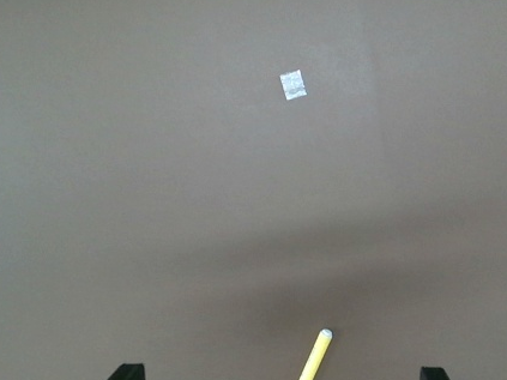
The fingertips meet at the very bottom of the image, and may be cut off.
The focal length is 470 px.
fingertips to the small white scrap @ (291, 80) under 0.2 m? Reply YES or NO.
NO
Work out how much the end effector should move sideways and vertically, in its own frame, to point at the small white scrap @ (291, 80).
left 0.014 m and up 0.166 m
